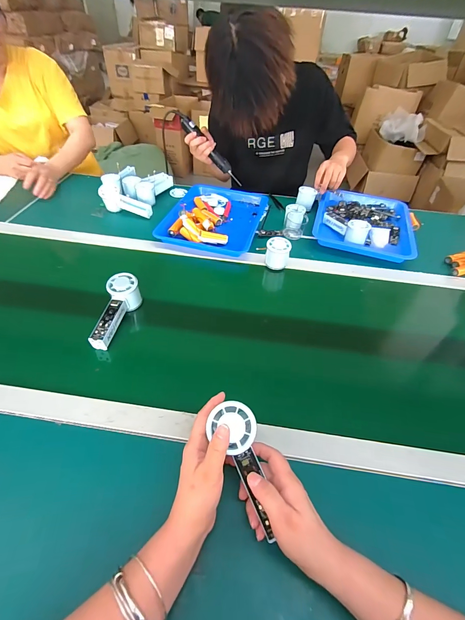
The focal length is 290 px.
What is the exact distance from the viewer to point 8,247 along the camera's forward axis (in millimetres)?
1183

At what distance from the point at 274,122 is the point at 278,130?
0.222m

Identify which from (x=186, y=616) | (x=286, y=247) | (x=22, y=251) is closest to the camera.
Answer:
(x=186, y=616)

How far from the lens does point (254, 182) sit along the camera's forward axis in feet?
3.957

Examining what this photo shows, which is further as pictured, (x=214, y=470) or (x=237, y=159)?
(x=237, y=159)

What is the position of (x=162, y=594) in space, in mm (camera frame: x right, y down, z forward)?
(-66, 265, 268)

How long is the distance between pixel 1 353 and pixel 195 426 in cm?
62.3

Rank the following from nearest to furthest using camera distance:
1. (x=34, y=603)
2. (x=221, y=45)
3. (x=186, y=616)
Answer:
(x=186, y=616)
(x=34, y=603)
(x=221, y=45)

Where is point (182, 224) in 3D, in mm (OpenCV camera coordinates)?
(-132, -225, 761)

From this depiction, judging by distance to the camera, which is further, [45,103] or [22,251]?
[22,251]

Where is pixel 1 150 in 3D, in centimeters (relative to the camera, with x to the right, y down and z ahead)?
(-86.9, -59.8, 108.2)

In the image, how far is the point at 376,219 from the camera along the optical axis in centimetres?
89.4

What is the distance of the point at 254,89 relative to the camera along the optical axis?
755mm

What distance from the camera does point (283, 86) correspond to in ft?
2.585

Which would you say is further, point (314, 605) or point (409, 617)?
point (314, 605)

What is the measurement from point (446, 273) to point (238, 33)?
2.694 ft

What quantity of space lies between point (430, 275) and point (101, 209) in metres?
0.953

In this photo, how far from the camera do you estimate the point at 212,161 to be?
97.4cm

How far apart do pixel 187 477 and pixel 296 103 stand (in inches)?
45.91

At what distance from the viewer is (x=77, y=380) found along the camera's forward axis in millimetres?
846

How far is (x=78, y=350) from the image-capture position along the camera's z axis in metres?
0.859

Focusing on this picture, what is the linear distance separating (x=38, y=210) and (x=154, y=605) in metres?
1.005

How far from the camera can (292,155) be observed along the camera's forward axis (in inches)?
43.40
